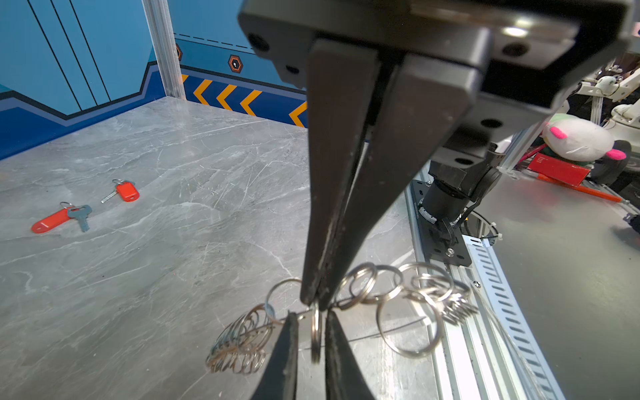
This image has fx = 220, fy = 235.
Looking at this photo, is the spot at pixel (98, 339) farther from the camera than the spot at pixel (296, 18)? (Y/N)

Y.

I'm trying to tell which is farther from the camera, the spot at pixel (246, 262) or the spot at pixel (329, 320). Answer in a sentence.

Between the spot at pixel (246, 262) and the spot at pixel (329, 320), the more distant from the lens is the spot at pixel (246, 262).

In this picture, how far from the camera is the spot at pixel (99, 304) in centimeters? Answer in a sentence.

Seen from the camera, the spot at pixel (99, 304) lies at a depth of 24 centimeters.

Say which is more distant from the camera: the spot at pixel (420, 361) or the spot at pixel (252, 124). Answer in a sentence.

Comparing how far the spot at pixel (420, 361) and the spot at pixel (252, 124) are from the camera, the farther is the spot at pixel (252, 124).

